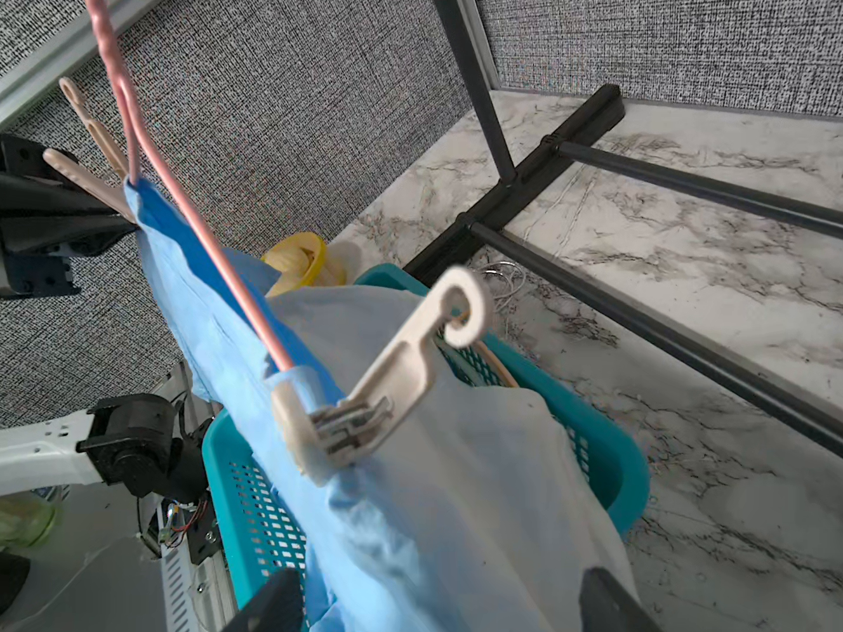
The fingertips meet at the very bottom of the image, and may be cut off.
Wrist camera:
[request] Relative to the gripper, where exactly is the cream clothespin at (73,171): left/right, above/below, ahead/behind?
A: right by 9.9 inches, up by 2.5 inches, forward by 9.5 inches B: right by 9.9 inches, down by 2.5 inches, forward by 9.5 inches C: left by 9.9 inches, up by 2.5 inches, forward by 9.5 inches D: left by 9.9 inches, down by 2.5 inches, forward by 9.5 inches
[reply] C
